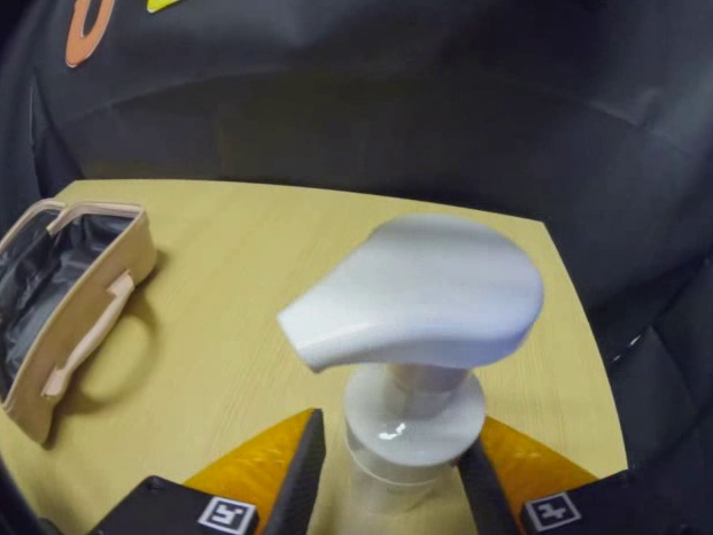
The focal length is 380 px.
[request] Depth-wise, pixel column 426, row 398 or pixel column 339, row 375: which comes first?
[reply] Pixel column 426, row 398.
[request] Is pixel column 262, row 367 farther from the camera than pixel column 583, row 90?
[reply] No.
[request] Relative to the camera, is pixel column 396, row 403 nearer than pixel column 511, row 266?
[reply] No.
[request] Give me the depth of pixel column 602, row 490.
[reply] Around 5.9 cm.
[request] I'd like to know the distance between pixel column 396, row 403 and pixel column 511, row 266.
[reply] Around 5.9 cm.
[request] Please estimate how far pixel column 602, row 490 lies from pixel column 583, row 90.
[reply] Around 48.1 cm.
